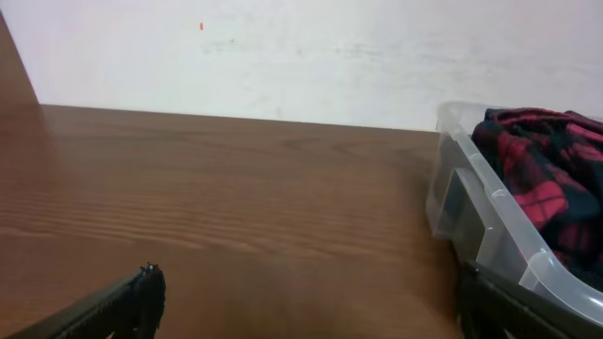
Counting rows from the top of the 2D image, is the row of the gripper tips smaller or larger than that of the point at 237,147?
larger
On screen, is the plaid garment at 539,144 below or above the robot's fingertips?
above
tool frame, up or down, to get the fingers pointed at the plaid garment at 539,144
down
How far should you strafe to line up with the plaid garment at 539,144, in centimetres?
20.0 right
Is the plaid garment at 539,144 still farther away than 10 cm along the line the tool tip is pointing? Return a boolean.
true
